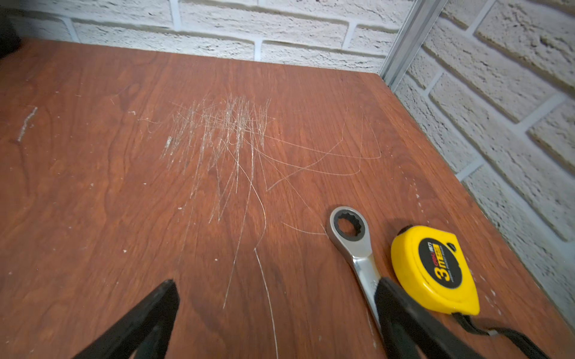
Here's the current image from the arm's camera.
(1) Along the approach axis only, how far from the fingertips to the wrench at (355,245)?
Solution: Around 6.3cm to go.
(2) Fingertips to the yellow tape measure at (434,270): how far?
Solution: Estimated at 13.4cm.
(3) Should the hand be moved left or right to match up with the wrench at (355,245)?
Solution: The answer is right.
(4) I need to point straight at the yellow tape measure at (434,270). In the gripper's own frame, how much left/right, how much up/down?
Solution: The gripper should go 11.9cm to the right and 4.1cm down.
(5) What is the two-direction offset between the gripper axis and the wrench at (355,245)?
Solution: To line the gripper up with the wrench at (355,245) in its own frame, it should move 6.3cm to the right and 3.4cm down.
